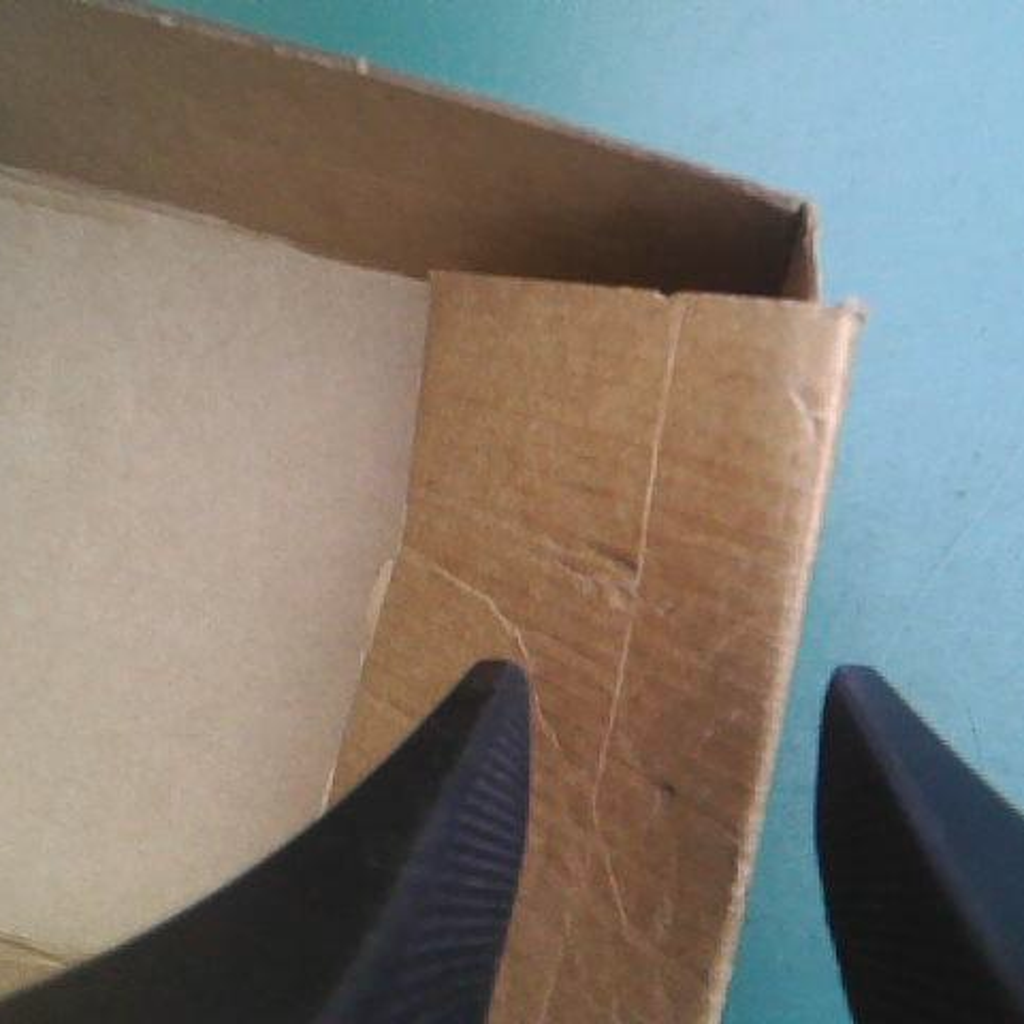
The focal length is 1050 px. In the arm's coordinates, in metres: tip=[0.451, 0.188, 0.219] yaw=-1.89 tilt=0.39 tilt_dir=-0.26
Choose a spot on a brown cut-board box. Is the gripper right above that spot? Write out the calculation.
Brown cut-board box: at (286, 491)
Where the gripper would land: (678, 614)
Gap right in the image ≈ -0.091 m
Gap up in the image ≈ 0.028 m
Image right, in the arm's axes = (cos(yaw), sin(yaw)) = (cos(-1.89), sin(-1.89)) = (-0.314, -0.949)
Image up, in the arm's axes = (-sin(yaw), cos(yaw)) = (0.949, -0.314)
Move = gap right × image right + gap up × image up = -0.091 × (-0.314, -0.949) + 0.028 × (0.949, -0.314) = (0.055, 0.078) m
Goal = tip + move = (0.451, 0.188) + (0.055, 0.078) = (0.506, 0.266) m
Length of the move = √(0.055² + 0.078²) = 0.095 m
Lined up (within 0.02 m)? 0.095 ≥ 0.02, so no
